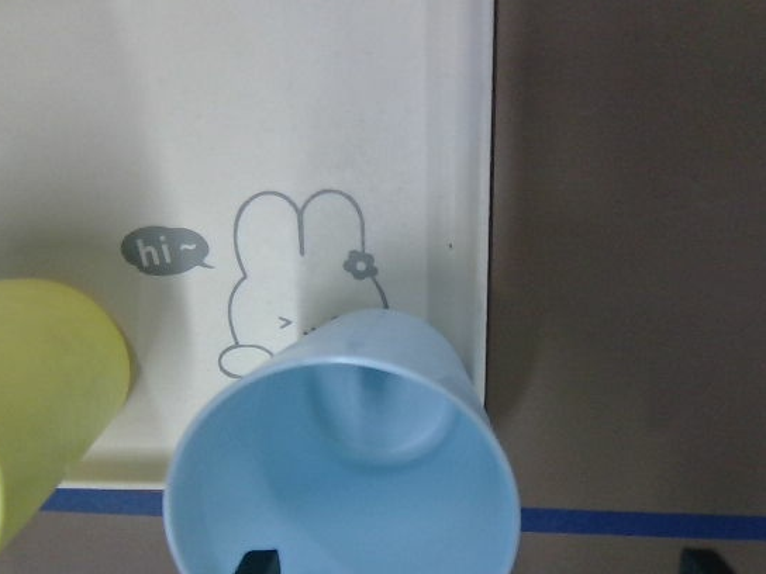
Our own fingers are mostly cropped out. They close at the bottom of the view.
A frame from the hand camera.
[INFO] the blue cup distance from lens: 0.216 m
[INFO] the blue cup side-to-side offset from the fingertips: 0.040 m left
